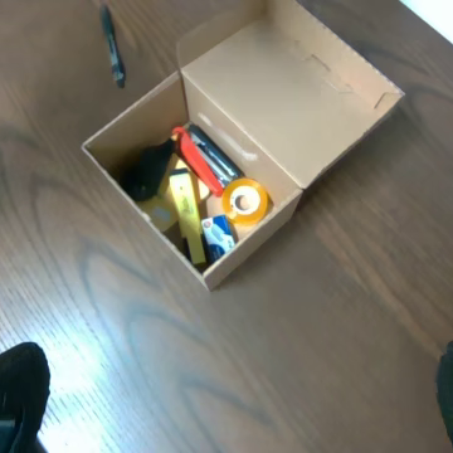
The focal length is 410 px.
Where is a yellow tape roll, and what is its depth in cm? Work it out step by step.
Pixel: (244, 200)
Opposite edges: (222, 201), (267, 201)
Size in pixels = 267 - 222 = 45 px
Actual size: about 5.4 cm
Depth = focal length * actual size / size in pixels = 410 * 5.4 / 45 = 49.2 cm
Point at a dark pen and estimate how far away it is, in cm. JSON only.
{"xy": [118, 73], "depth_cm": 55.4}
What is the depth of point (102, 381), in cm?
45.1
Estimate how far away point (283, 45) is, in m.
0.461
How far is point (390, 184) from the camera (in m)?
0.519
